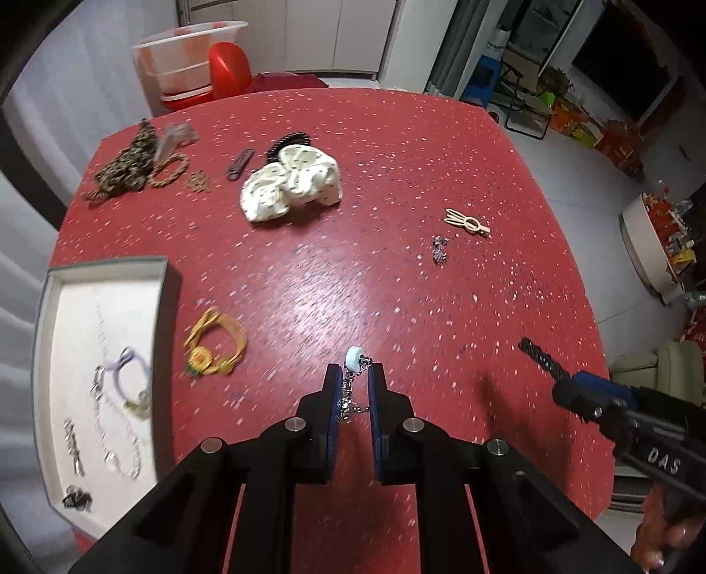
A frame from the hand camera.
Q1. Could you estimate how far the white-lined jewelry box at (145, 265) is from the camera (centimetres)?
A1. ~19.1 cm.

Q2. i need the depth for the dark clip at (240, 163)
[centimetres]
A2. ~26.6 cm.

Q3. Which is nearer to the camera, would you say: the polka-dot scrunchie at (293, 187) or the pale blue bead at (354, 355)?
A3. The pale blue bead.

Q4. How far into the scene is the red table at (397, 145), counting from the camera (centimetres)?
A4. ~31.5 cm.

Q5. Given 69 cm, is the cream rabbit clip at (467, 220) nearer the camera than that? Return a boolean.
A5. True

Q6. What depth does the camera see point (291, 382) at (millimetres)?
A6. ~206 mm.

